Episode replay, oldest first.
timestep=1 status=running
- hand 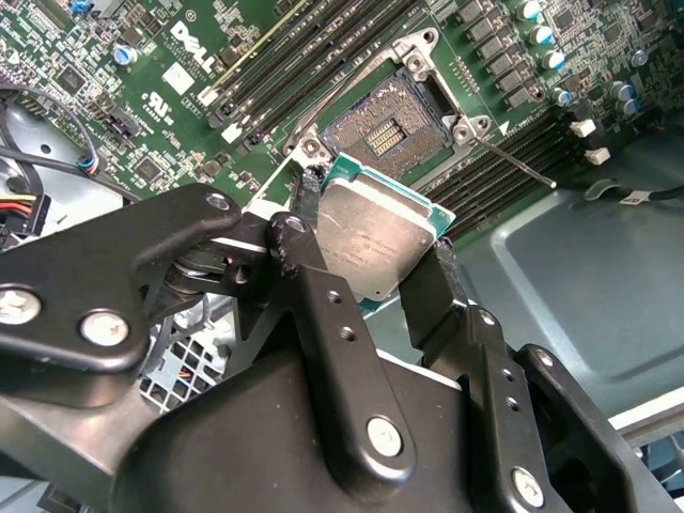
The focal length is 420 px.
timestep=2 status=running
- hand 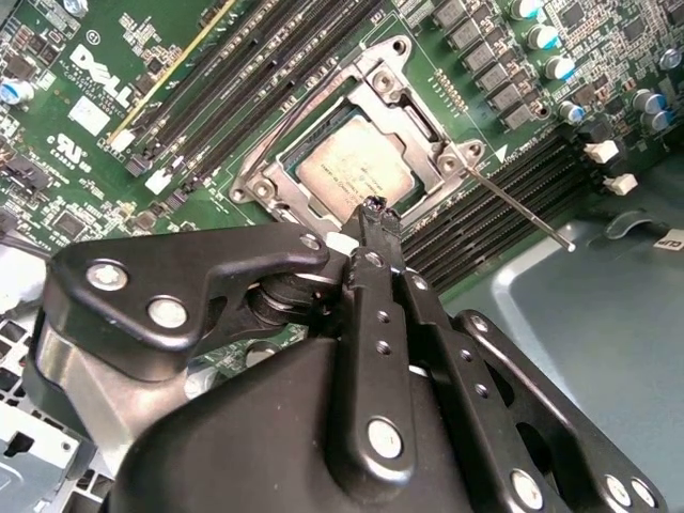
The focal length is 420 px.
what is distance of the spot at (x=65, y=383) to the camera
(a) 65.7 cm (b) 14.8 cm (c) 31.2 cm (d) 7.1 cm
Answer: (d) 7.1 cm
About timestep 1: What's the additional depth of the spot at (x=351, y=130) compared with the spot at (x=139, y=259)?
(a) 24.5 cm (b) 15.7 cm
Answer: (b) 15.7 cm
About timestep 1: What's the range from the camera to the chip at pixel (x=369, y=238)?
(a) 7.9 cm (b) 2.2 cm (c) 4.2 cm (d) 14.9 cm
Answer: (d) 14.9 cm
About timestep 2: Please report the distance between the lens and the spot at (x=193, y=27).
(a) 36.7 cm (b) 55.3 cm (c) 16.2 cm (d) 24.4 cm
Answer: (c) 16.2 cm
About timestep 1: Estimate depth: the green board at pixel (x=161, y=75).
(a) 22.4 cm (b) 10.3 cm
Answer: (a) 22.4 cm
